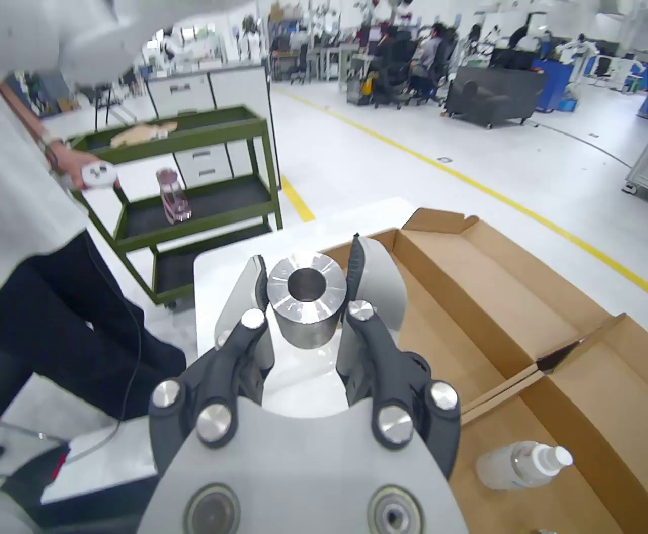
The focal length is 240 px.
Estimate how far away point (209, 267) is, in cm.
56.5
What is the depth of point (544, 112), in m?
3.055
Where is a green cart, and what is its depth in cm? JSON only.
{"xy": [209, 202], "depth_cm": 111.2}
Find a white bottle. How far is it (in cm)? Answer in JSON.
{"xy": [521, 462], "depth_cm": 19.9}
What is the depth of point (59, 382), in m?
0.551
